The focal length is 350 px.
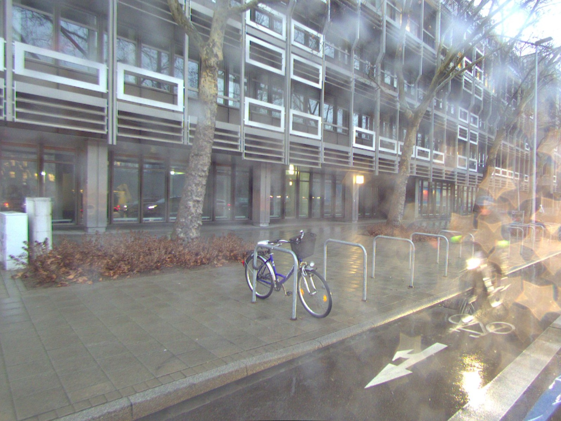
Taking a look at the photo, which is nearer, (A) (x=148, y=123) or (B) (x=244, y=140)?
(A) (x=148, y=123)

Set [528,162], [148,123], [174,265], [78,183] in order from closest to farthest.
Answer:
[174,265], [148,123], [78,183], [528,162]

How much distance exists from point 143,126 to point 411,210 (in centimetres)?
2099

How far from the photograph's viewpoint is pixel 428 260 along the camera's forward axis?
29.7 ft

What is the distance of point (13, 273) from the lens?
6.35 m

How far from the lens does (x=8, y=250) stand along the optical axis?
6.43 m

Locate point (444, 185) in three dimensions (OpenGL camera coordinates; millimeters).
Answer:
(14386, 2151, -30181)

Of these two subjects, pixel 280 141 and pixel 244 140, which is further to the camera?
pixel 280 141

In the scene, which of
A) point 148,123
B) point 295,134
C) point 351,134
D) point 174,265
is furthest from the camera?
point 351,134

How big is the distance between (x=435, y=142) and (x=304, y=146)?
17.5 metres

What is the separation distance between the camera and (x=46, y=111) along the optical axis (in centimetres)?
990

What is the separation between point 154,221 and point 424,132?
71.4ft

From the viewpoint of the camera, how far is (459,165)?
29.3 m

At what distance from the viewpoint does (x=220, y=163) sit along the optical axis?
60.9ft

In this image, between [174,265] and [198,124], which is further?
[198,124]

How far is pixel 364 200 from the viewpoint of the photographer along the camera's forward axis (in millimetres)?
27461

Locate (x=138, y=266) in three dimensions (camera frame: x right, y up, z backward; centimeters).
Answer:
(-263, -100, -654)

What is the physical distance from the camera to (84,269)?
6166 mm

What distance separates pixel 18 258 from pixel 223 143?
941 cm

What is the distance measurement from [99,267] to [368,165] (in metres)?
18.6

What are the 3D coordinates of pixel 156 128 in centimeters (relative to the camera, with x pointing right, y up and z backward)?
(-425, 273, -1206)

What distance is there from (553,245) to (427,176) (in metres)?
14.9

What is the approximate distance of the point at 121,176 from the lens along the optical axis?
31.8 metres
